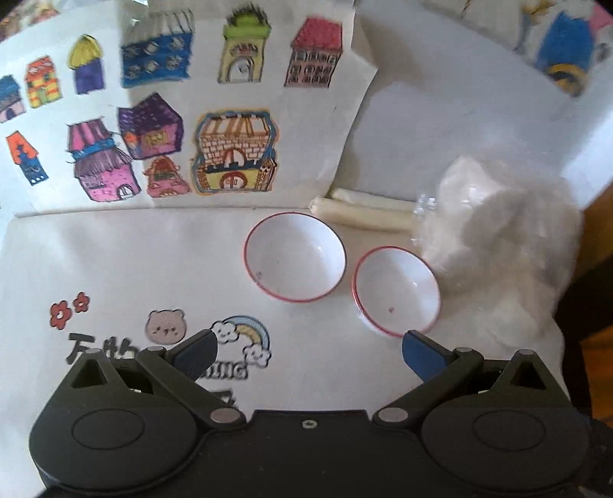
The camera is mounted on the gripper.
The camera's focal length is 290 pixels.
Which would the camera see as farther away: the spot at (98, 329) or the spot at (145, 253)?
the spot at (145, 253)

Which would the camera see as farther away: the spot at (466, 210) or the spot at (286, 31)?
the spot at (466, 210)

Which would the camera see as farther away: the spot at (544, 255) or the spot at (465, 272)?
the spot at (465, 272)

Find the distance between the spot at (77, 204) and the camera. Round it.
about 26 centimetres

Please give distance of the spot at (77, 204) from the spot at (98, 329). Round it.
about 16 centimetres

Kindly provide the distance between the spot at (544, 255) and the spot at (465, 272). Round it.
about 9 centimetres

